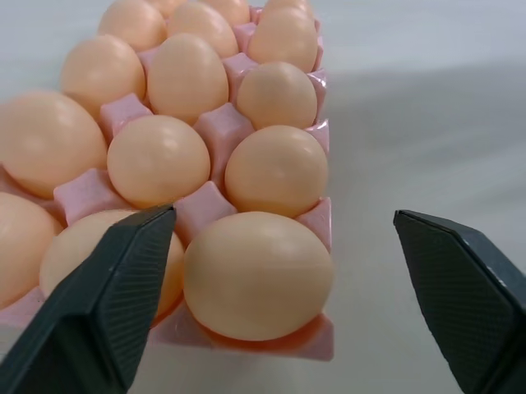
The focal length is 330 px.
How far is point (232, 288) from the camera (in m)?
0.09
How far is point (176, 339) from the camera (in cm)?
9.6
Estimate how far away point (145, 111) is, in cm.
14.6
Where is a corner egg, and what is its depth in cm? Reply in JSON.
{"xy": [259, 275], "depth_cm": 8.5}
